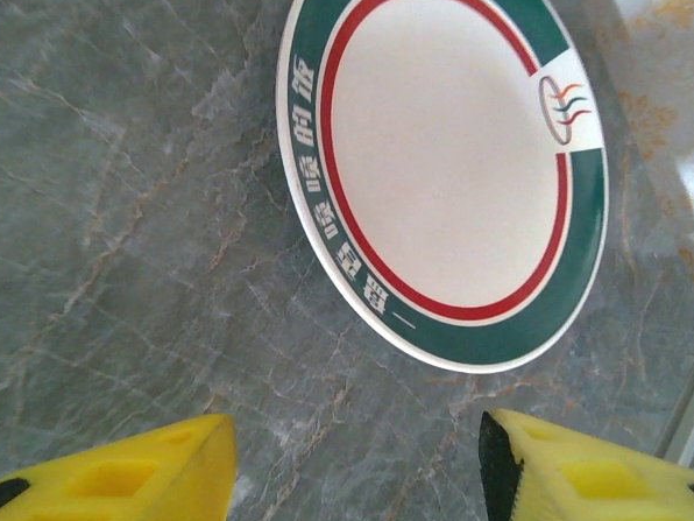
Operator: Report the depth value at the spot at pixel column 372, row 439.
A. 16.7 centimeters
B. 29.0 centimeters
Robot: A. 16.7 centimeters
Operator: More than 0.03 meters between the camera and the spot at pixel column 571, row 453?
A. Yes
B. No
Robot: A. Yes
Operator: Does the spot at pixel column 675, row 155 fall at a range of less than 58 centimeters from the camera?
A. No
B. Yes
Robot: B. Yes
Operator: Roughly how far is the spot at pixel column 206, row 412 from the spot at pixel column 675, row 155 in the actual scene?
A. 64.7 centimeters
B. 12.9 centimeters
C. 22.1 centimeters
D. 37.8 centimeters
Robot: D. 37.8 centimeters
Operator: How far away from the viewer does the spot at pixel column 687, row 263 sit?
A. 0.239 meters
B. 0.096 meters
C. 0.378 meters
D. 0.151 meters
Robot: C. 0.378 meters
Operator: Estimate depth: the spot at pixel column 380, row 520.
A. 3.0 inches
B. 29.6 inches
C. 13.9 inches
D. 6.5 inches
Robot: D. 6.5 inches
